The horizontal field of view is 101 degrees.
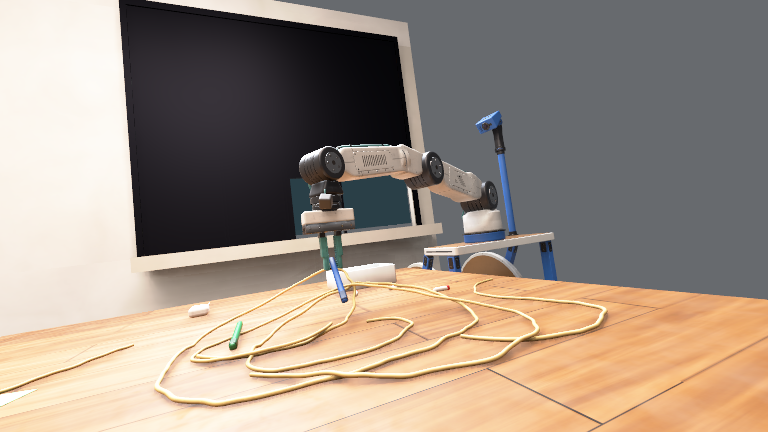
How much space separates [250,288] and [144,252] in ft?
1.85

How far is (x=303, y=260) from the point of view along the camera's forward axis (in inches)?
79.35

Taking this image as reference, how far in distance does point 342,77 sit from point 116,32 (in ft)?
4.18

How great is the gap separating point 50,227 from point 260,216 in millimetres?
964

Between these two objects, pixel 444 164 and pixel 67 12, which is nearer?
pixel 444 164

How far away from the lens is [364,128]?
2.24m

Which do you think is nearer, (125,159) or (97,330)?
(97,330)

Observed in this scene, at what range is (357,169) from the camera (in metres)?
0.78

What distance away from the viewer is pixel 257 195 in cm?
192.5

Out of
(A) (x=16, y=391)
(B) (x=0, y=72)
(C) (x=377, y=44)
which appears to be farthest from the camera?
(C) (x=377, y=44)

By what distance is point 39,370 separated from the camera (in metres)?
0.54

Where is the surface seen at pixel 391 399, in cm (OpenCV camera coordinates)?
(0.7, 17.0, 29.6)

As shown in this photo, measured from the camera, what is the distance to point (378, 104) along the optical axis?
2.31m

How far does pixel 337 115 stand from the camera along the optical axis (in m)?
2.18

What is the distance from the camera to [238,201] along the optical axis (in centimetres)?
188.2

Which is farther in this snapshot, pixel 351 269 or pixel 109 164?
pixel 109 164

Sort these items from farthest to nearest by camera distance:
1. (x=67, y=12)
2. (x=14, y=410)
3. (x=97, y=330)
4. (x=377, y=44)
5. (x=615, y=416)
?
(x=377, y=44)
(x=67, y=12)
(x=97, y=330)
(x=14, y=410)
(x=615, y=416)

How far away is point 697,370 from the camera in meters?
0.28

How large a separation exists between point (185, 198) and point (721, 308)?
6.801 feet

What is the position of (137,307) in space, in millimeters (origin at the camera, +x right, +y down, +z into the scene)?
(-1286, 477, 1669)

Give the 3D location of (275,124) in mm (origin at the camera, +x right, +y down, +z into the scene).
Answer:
(-683, -576, 2012)

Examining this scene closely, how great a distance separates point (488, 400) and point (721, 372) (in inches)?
7.86

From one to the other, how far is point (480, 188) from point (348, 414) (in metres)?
1.15
